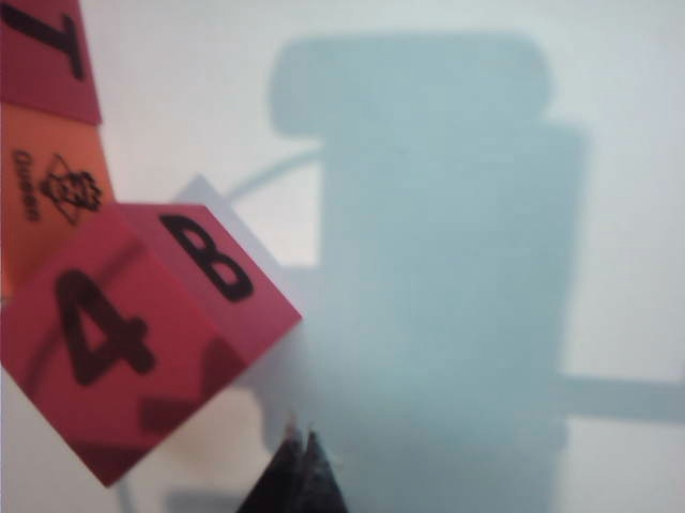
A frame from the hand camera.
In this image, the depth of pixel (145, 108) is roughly 16.2 centimetres.
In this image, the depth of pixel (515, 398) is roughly 15.3 centimetres.
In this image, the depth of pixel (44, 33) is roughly 14.1 centimetres.
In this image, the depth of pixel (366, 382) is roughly 15.9 centimetres.
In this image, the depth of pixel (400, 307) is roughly 15.5 centimetres.
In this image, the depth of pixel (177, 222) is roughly 13.4 centimetres.
